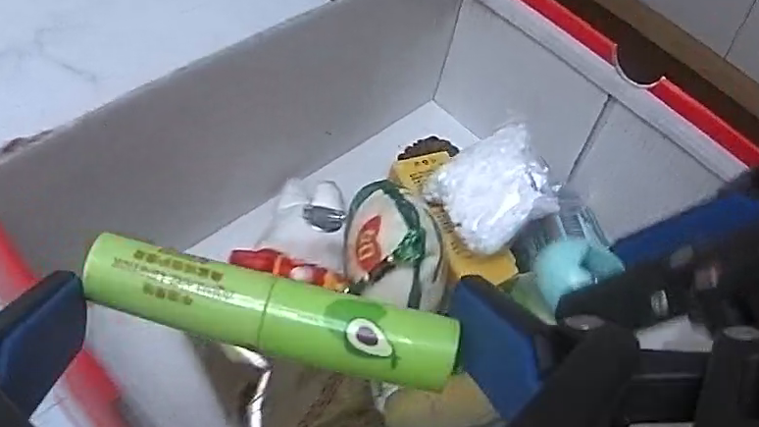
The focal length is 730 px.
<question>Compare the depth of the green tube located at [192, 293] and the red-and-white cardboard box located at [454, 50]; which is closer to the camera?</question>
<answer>The nearer one is the green tube.</answer>
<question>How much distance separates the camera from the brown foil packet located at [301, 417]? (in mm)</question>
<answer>Somewhere near 247 millimetres.</answer>
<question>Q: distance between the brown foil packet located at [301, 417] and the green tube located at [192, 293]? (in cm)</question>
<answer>Roughly 12.7 centimetres in a straight line.</answer>
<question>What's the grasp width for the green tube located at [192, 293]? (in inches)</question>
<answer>That'd be about 0.6 inches.</answer>
